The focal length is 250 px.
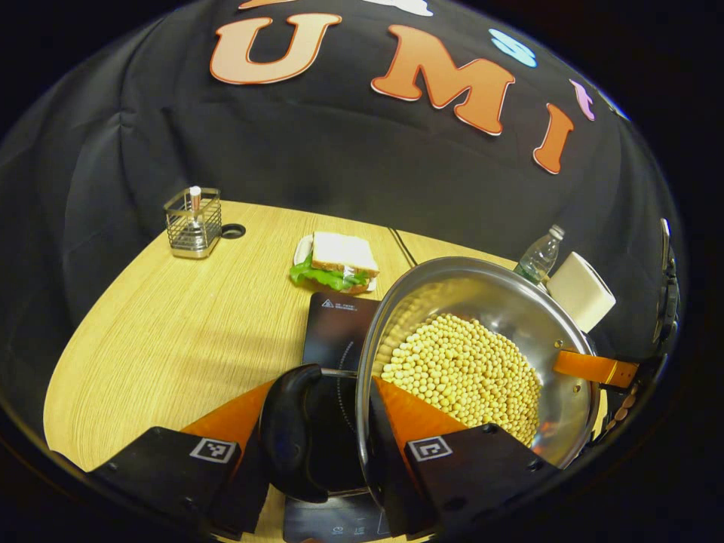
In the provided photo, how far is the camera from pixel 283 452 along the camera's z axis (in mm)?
69

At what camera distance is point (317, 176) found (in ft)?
1.489

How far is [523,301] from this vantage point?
0.768 ft

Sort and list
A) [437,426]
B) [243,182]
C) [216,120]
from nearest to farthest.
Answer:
1. [437,426]
2. [216,120]
3. [243,182]

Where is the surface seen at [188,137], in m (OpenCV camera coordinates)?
(-0.344, -0.331, 0.333)

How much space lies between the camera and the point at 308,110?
33.4cm

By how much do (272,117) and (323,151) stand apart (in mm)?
128

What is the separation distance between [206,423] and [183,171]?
0.572 metres

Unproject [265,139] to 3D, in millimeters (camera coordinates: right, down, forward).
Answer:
(-174, -296, 375)

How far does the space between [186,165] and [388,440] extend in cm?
60.8

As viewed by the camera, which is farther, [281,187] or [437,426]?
[281,187]

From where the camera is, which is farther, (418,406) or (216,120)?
(216,120)

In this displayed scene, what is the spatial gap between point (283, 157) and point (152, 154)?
0.334 m

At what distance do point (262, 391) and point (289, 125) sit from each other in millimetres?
463

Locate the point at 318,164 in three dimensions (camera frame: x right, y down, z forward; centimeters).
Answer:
(-7.8, -24.3, 43.3)

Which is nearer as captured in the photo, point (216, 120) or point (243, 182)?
point (216, 120)

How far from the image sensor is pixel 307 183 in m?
0.465

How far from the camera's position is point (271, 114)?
0.332m

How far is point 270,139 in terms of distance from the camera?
14.88 inches

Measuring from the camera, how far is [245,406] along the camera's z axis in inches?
3.72

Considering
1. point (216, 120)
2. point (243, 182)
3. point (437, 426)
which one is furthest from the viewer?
point (243, 182)

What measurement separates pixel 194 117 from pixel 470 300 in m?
0.595

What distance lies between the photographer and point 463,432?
0.069 metres
